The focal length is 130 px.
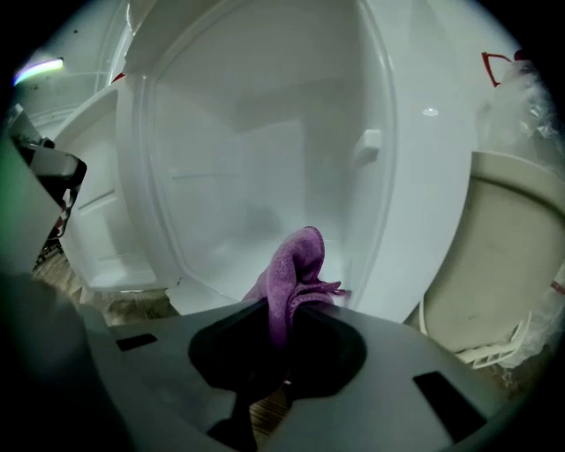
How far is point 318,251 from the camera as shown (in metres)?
0.105

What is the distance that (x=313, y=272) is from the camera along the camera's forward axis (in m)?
0.104

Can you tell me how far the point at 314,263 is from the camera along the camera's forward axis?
0.105 meters

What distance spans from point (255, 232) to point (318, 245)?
203 millimetres

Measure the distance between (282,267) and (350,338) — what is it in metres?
0.065

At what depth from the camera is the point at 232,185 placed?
0.833 feet

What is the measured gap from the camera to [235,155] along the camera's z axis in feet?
0.773

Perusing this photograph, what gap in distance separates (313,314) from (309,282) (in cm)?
3.2

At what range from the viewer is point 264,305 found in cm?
8.7

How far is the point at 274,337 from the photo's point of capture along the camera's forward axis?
0.290 feet

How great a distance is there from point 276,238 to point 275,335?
0.195 metres

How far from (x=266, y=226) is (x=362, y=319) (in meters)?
0.237

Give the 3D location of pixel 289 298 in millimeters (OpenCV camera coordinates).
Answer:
(4, 53, 91)

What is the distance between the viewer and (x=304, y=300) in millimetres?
90

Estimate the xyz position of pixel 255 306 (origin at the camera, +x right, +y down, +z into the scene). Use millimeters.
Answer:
(-19, 54, 81)

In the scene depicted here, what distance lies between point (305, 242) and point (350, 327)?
0.067 metres

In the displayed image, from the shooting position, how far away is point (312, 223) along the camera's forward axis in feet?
0.782

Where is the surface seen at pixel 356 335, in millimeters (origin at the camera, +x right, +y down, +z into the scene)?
(32, 49, 45)
